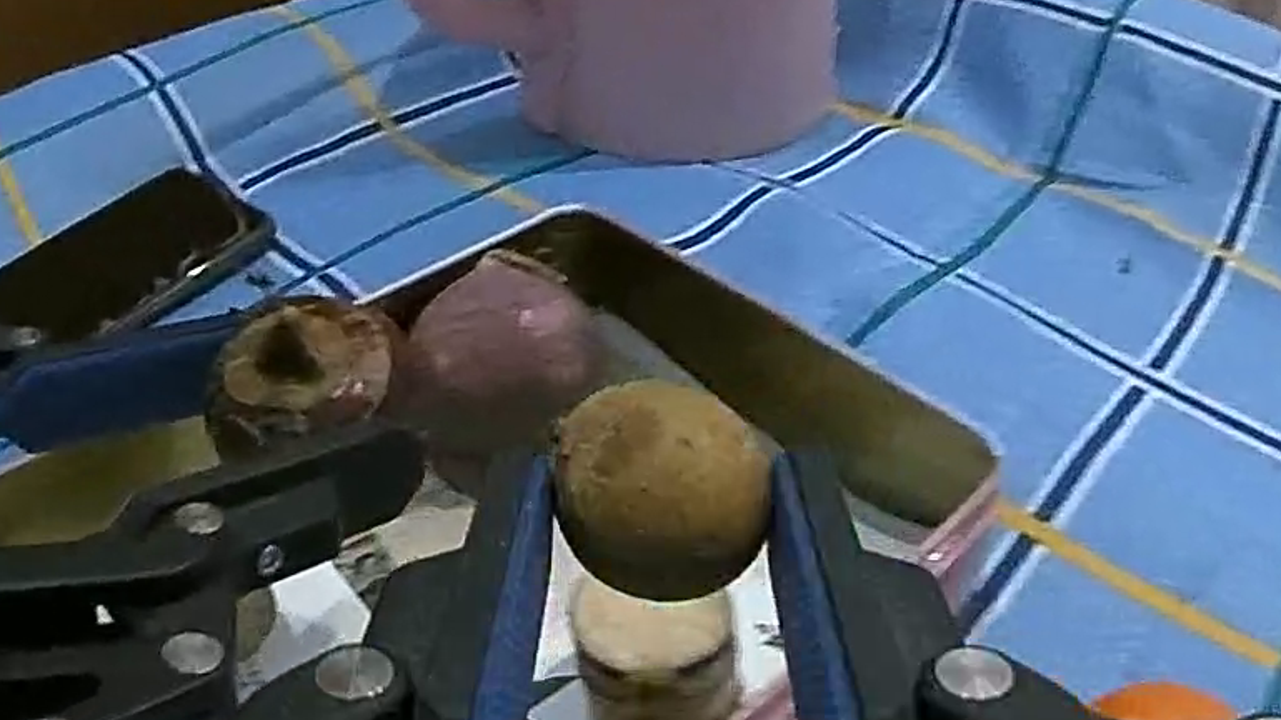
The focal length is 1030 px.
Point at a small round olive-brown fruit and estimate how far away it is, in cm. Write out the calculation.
Pixel: (660, 475)
Edges: (663, 382), (663, 600)
Apparent size = 600 − 382 = 218 px
True size ≈ 2.5 cm
Depth = focal length × true size ÷ apparent size = 1030 × 2.5 ÷ 218 = 11.8 cm
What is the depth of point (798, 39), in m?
0.408
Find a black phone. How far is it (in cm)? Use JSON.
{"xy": [170, 234], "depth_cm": 35.2}
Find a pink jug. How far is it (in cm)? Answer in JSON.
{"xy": [670, 17], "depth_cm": 38.8}
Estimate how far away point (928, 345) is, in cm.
30.1
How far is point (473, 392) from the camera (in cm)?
24.2
